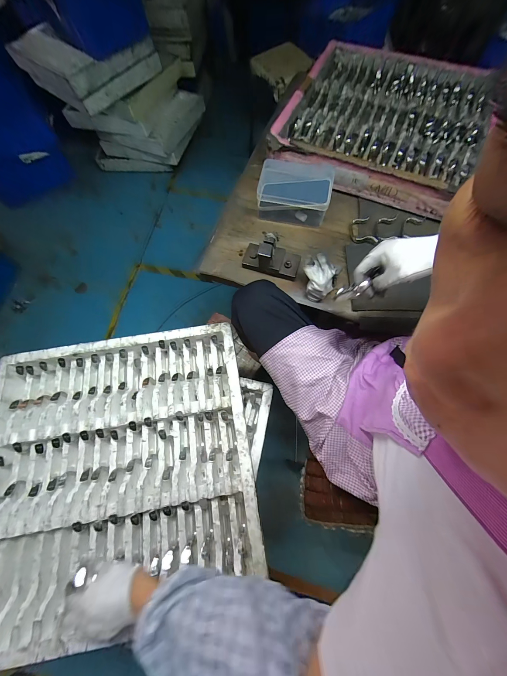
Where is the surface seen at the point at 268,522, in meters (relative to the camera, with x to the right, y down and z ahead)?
(0.067, 0.805, 1.076)

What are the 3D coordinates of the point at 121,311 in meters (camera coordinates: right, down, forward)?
(-0.802, -0.163, 1.496)

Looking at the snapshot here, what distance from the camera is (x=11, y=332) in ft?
4.772

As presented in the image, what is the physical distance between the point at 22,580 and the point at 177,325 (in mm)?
1168

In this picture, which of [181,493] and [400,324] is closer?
[181,493]

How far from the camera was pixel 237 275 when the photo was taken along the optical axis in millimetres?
603

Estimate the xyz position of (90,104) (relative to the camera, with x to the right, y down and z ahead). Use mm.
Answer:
(-875, -1255, 1329)

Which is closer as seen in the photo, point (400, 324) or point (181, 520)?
point (181, 520)

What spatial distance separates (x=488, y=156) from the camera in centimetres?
65.2

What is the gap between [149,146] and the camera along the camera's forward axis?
1655 mm

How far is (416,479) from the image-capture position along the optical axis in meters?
0.205

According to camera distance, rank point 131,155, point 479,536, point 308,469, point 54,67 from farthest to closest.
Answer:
point 131,155 > point 54,67 > point 308,469 > point 479,536

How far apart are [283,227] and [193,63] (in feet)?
6.763

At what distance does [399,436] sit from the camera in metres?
0.247

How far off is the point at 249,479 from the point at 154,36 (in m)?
2.209

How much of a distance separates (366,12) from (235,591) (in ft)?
10.128

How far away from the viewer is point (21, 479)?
52.0 centimetres

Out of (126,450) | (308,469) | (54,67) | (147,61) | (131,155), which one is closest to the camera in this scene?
(126,450)

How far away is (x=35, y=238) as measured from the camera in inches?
60.37

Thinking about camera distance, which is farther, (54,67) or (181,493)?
(54,67)

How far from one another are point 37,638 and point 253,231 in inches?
34.98

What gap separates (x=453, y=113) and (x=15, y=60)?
2.070m

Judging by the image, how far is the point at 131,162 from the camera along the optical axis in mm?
1810
